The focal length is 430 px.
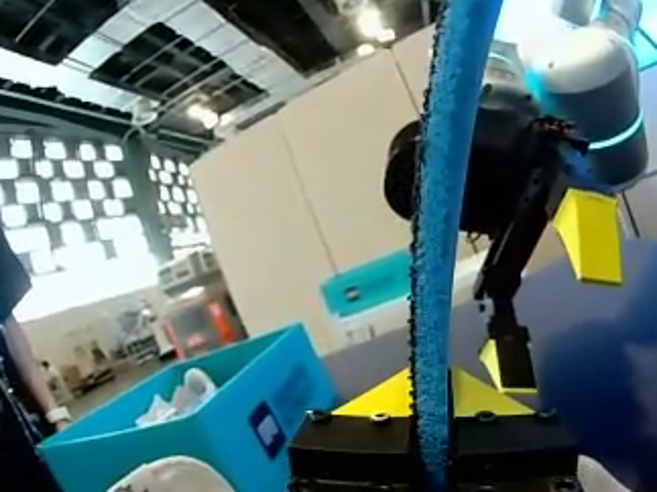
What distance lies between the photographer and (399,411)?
0.307ft

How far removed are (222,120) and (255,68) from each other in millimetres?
1580

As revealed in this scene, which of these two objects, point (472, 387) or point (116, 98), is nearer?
point (472, 387)

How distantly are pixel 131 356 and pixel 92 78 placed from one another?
5018mm

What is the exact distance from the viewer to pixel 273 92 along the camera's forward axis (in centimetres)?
813.9

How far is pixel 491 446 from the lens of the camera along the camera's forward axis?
71mm

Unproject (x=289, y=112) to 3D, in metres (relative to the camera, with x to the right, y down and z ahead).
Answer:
(-0.245, -0.760, 2.420)

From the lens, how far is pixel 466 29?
5.7 centimetres

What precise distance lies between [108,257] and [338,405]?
8362mm

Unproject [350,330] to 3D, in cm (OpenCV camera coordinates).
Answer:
(8.2, 33.9, 171.3)

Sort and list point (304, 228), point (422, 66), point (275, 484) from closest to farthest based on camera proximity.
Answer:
point (275, 484) < point (422, 66) < point (304, 228)

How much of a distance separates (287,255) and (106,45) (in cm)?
583.5

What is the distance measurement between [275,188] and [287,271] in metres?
0.493

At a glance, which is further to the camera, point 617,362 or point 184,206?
point 184,206

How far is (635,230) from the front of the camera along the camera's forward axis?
173.6 cm

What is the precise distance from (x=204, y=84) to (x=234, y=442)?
8671 millimetres

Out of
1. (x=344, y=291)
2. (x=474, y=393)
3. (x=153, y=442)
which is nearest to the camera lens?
(x=474, y=393)

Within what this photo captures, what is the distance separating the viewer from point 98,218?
7.768m

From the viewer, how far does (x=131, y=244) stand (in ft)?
26.752

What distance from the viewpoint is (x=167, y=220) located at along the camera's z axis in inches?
334.52

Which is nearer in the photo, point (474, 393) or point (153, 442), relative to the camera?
point (474, 393)

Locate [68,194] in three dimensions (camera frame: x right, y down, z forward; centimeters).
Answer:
(-523.4, -83.8, 734.4)

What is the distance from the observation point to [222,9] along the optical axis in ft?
20.508
